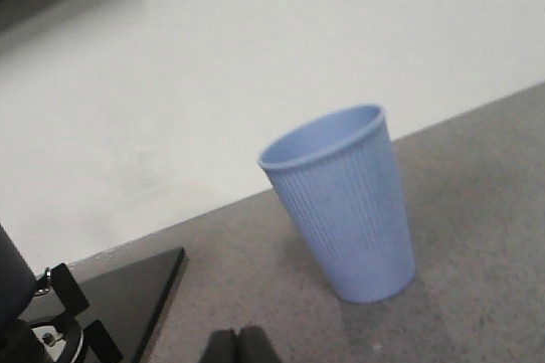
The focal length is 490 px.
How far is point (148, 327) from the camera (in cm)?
39.9
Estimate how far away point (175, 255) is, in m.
0.51
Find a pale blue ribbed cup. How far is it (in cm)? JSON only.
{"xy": [331, 170], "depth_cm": 26.8}
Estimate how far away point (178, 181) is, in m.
0.61
